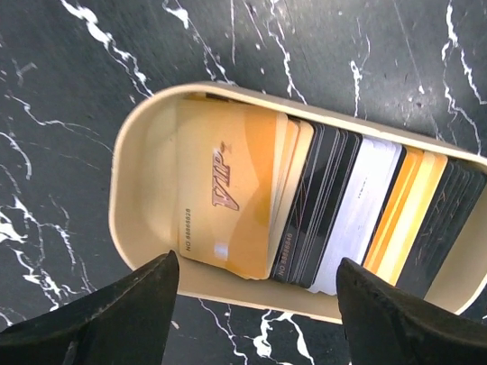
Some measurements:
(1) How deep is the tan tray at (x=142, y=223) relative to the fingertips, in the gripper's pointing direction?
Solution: 3.9 cm.
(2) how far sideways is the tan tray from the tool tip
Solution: 6.2 cm left.
